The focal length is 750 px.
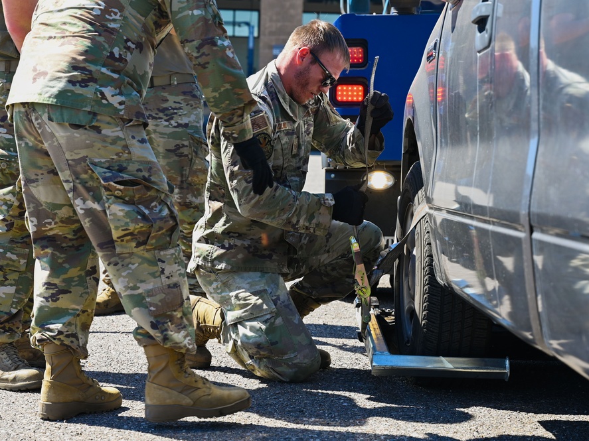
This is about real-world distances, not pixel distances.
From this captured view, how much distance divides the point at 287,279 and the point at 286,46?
101 cm

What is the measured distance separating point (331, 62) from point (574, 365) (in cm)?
179

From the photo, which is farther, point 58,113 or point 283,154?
point 283,154

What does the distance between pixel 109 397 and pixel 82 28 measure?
1.17 metres

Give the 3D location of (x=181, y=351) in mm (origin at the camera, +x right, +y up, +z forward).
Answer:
(-338, -392, 2234)

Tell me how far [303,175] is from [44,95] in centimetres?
128

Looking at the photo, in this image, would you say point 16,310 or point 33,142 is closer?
point 33,142

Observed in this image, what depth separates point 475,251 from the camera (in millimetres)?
1843

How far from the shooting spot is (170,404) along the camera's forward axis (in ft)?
7.43

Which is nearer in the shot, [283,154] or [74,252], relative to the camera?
[74,252]

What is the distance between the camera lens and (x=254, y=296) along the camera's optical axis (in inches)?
114

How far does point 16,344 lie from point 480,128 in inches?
78.5

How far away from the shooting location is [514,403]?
2533 mm

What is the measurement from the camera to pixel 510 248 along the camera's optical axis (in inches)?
62.1

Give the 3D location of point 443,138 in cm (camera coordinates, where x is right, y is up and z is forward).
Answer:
(45, 25, 226)

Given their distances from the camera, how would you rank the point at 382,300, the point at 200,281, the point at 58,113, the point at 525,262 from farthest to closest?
1. the point at 382,300
2. the point at 200,281
3. the point at 58,113
4. the point at 525,262

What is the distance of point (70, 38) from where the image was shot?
2.15 metres

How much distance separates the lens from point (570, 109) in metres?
1.34

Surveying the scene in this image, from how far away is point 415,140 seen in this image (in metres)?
2.98

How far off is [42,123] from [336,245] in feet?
4.84

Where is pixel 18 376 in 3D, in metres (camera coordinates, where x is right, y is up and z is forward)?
(-0.99, -0.56, 2.67)

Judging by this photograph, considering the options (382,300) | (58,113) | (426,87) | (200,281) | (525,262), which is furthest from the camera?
(382,300)

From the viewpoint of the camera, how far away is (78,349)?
7.79ft
